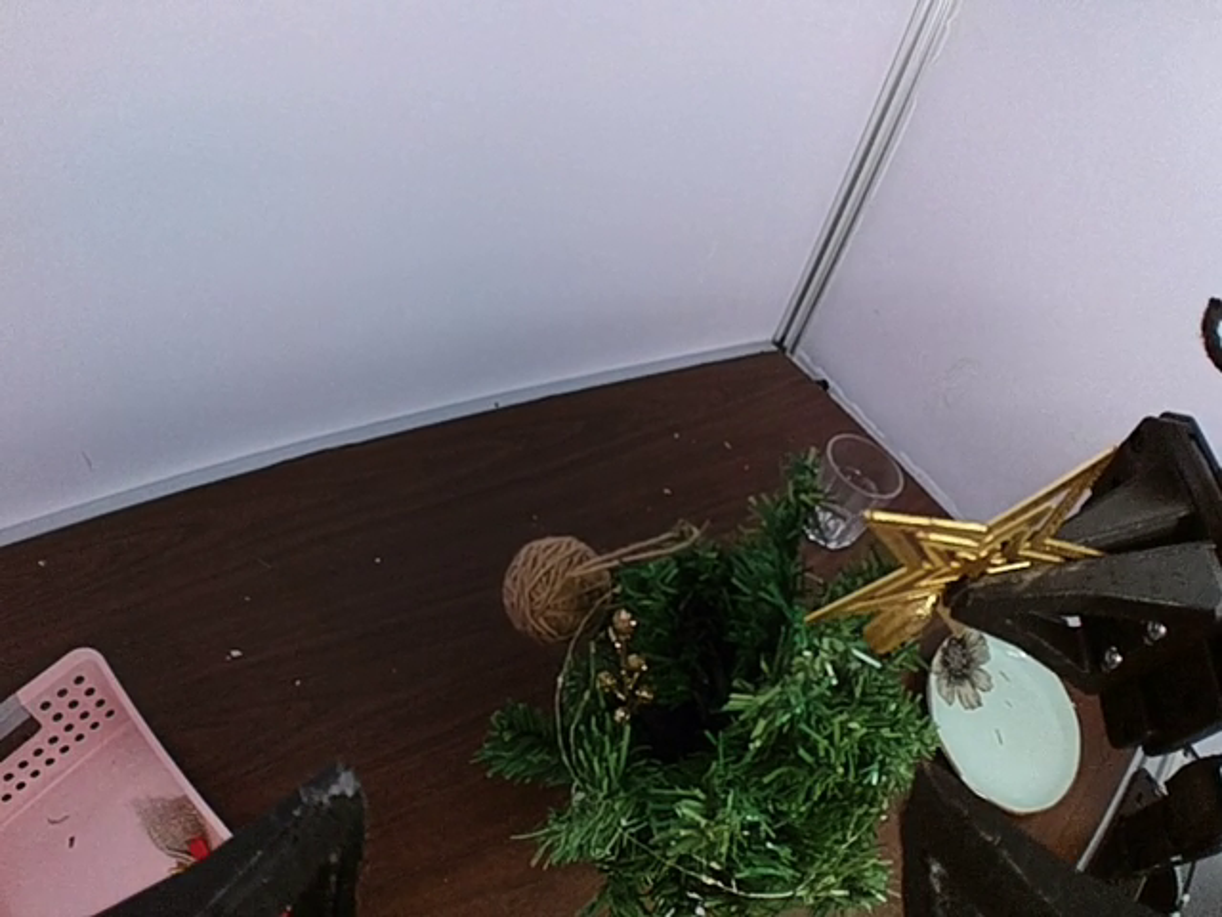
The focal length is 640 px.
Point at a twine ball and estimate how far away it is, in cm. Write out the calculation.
Position in the image: (545, 593)
Endpoints: (517, 629), (583, 544)
Size in pixels = sqrt((583 - 517)^2 + (629 - 544)^2) = 108 px
Physical size: about 5.3 cm
Distance from the camera = focal length * physical size / size in pixels = 640 * 5.3 / 108 = 31.4 cm
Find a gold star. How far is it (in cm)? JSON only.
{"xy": [940, 553], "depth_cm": 14.6}
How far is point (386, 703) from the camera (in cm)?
40.9
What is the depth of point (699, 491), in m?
0.635
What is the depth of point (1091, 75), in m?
0.465
